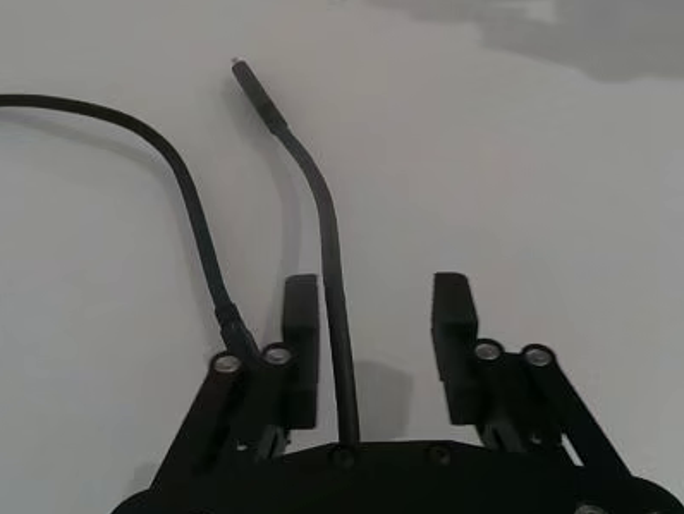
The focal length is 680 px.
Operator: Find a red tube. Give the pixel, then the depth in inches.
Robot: red tube not found
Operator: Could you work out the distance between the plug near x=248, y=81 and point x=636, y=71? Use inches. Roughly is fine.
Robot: 6 inches
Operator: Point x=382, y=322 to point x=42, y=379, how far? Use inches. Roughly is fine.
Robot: 4 inches
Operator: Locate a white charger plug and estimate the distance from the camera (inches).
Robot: not in view
